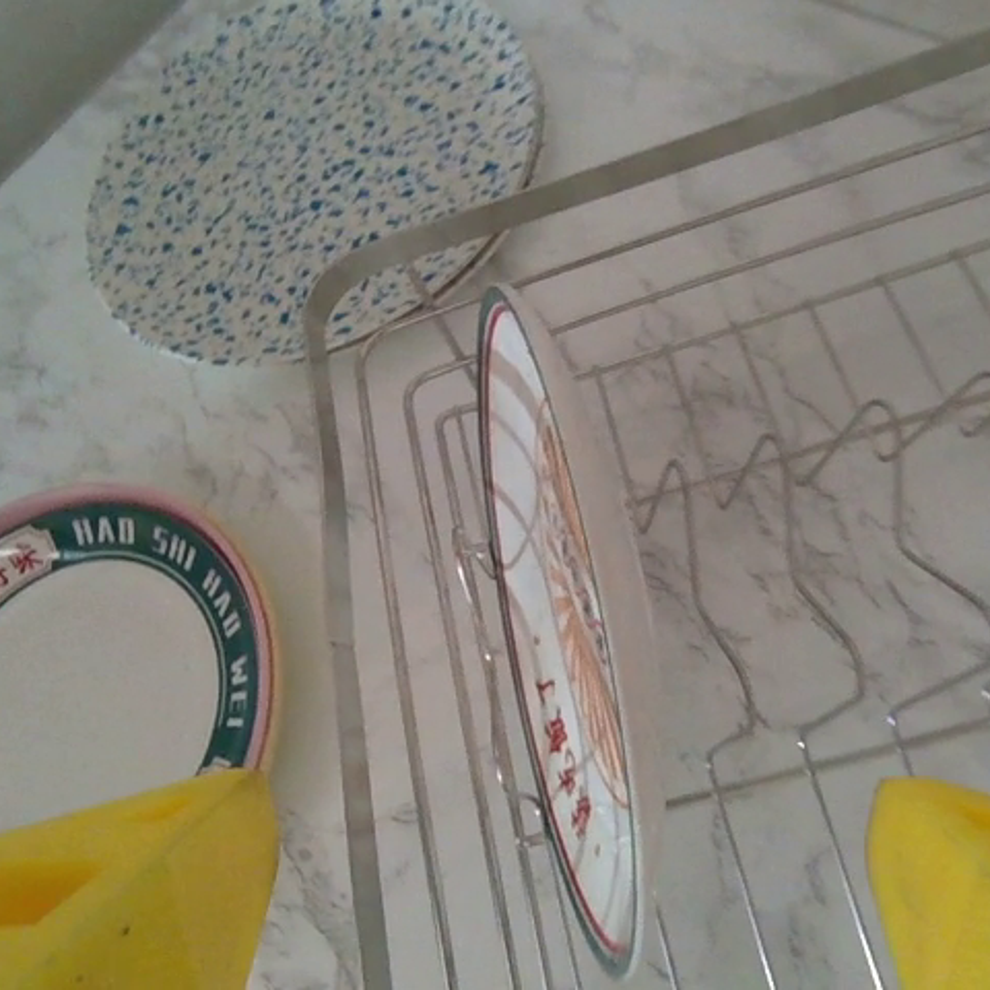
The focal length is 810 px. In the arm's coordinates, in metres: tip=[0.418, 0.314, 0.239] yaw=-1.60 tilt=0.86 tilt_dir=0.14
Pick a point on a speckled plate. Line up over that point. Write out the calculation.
Speckled plate: pixel (310, 168)
Going straight down, the gripper lands at: (635, 832)
Gap right in the picture ~ -0.180 m
Gap up in the picture ~ 0.328 m
Picture right, in the arm's axes = (cos(yaw), sin(yaw)) = (cos(-1.60), sin(-1.60)) = (-0.029, -1.000)
Picture up, in the arm's axes = (-sin(yaw), cos(yaw)) = (1.000, -0.029)
Move = gap right * picture right + gap up * picture up = -0.180 * (-0.029, -1.000) + 0.328 * (1.000, -0.029) = (0.333, 0.170) m
Goal = tip + move = (0.418, 0.314) + (0.333, 0.170) = (0.751, 0.484) m
Length of the move = sqrt(0.333**2 + 0.170**2) = 0.374 m
Lined up before the move (within 0.02 m)? 0.374 >= 0.02, so no
